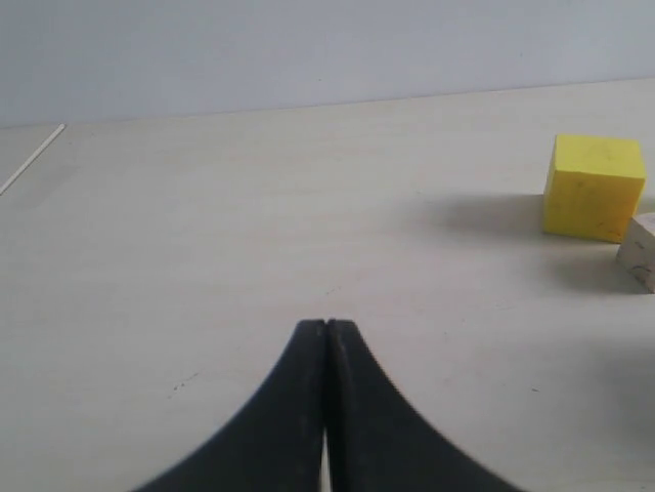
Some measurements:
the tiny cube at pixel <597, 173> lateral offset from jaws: Right: 19.5 cm
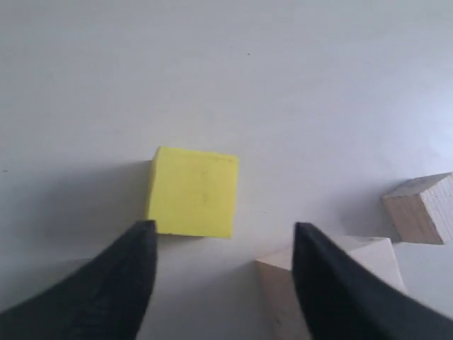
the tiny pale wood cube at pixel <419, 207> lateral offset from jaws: Right: 17.1 cm
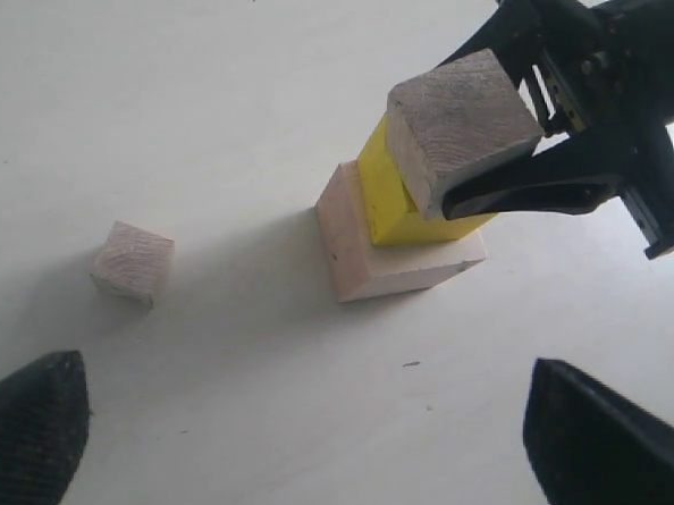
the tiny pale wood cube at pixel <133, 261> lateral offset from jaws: Left: 11.0 cm
